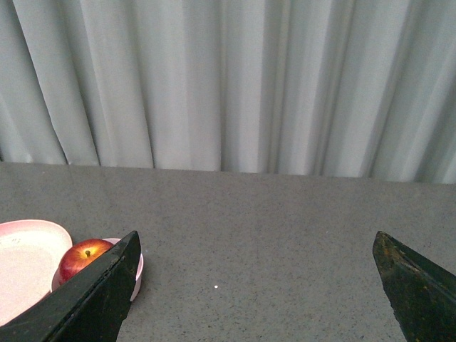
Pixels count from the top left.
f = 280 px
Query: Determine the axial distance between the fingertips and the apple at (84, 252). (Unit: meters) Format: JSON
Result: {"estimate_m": 0.181}
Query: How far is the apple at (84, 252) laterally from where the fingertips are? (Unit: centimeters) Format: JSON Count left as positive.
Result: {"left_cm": 19.0}
